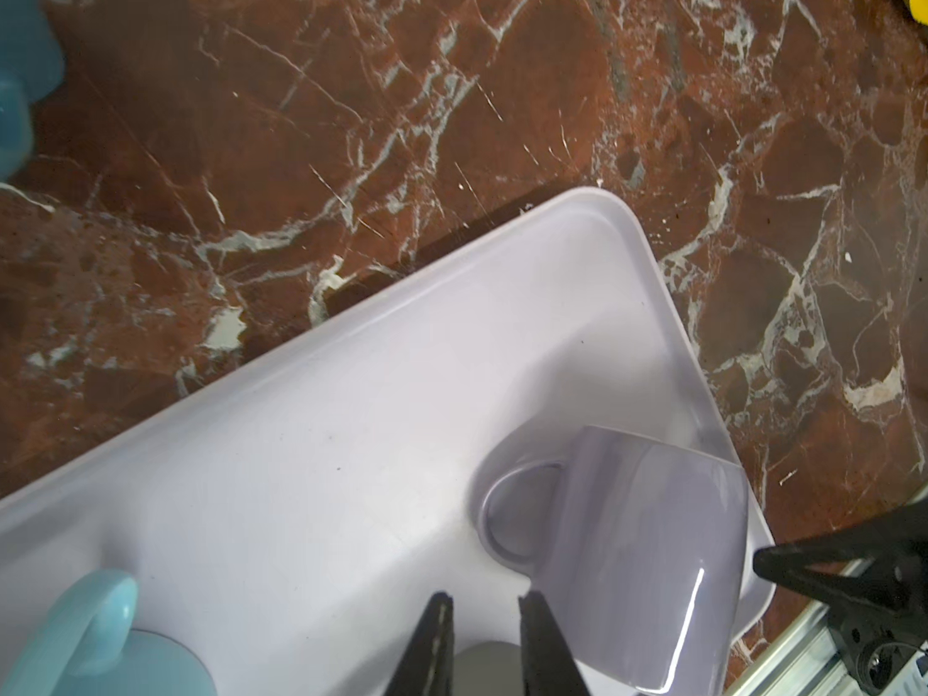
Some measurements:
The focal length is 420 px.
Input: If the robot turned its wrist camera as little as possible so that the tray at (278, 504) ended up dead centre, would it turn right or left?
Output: left
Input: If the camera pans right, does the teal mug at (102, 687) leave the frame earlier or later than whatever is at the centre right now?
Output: earlier
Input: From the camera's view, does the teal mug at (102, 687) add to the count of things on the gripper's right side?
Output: no
